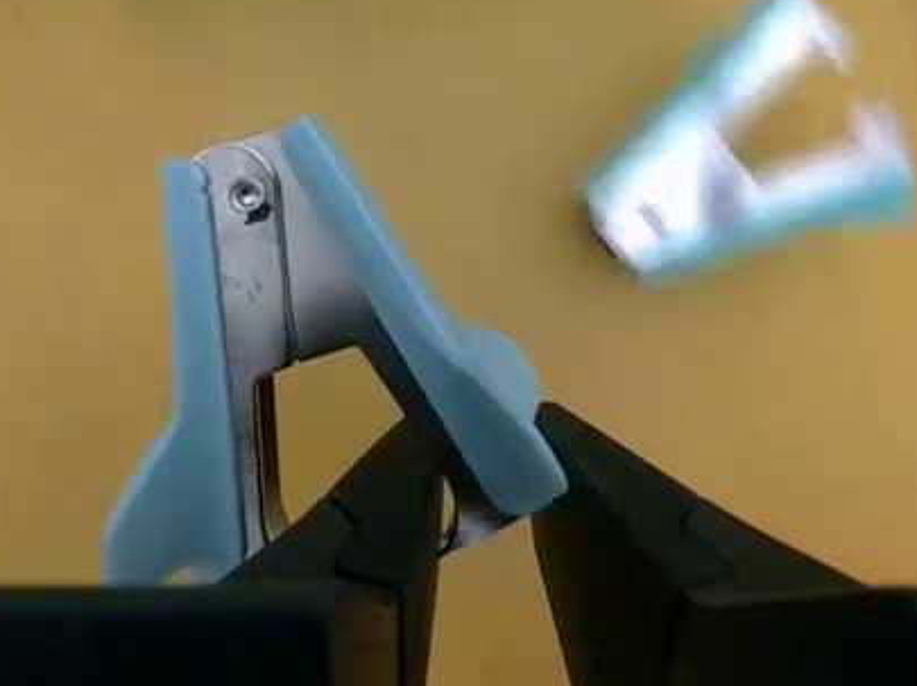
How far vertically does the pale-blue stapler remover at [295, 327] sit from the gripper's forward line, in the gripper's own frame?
23 millimetres up
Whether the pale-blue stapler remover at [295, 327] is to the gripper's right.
No
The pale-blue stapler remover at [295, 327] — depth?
Approx. 87 millimetres
